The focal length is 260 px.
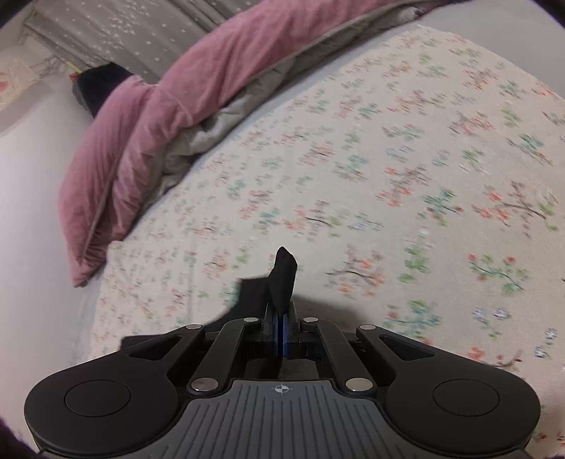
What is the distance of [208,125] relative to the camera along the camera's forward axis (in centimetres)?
58.3

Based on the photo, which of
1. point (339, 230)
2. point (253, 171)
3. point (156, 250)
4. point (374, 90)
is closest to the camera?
point (339, 230)

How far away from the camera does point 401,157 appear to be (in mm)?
251

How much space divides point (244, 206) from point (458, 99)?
33.2 cm

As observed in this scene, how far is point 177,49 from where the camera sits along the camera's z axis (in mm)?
1596

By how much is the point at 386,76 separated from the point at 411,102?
10.0 centimetres

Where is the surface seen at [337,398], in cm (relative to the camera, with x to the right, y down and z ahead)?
(1.2, 3.5, 5.4)

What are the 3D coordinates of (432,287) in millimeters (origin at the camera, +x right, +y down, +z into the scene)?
(111, 31, 178)

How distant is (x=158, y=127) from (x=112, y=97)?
0.340 m

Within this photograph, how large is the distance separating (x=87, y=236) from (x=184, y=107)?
0.566m

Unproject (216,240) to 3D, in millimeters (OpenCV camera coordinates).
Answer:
(-104, -11, 389)

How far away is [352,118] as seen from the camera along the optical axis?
0.332 m

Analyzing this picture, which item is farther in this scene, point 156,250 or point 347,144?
point 156,250

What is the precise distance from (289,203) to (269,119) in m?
0.263

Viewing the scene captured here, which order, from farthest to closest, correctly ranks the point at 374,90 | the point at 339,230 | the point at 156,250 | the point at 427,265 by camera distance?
the point at 156,250
the point at 374,90
the point at 339,230
the point at 427,265

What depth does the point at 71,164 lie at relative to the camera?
2.194ft

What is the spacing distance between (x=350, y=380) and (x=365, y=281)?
0.166 meters

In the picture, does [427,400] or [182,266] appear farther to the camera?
[182,266]

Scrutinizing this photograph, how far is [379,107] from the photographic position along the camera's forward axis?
307 mm

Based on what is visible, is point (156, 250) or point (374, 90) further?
point (156, 250)

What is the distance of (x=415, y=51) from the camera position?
0.319m

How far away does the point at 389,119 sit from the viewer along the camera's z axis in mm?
287

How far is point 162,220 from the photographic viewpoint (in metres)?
0.593
